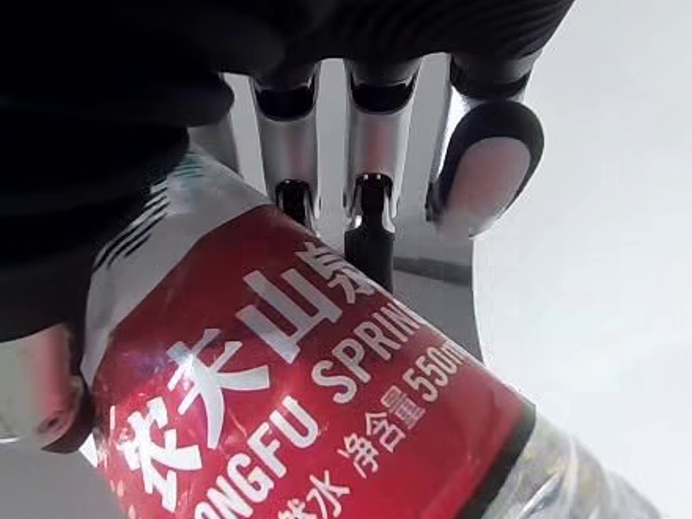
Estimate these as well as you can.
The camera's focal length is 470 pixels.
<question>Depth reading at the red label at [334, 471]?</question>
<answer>The depth is 7.5 cm.</answer>
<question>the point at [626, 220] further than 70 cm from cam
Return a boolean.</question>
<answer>False</answer>
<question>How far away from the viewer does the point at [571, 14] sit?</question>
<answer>The camera is 42.6 cm from the point at [571, 14].</answer>
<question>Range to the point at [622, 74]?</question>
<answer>Approximately 35.1 cm.</answer>
